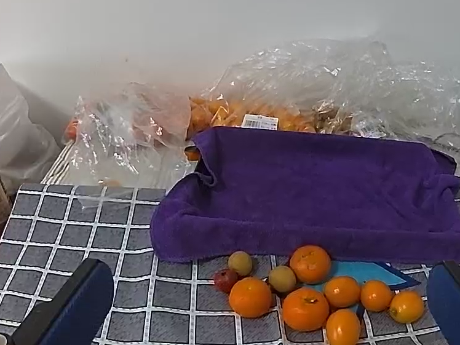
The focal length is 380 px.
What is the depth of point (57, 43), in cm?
61.2
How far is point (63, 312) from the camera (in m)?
0.075
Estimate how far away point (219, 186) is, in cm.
48.8
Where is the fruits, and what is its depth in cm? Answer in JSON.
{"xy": [308, 291], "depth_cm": 32.4}
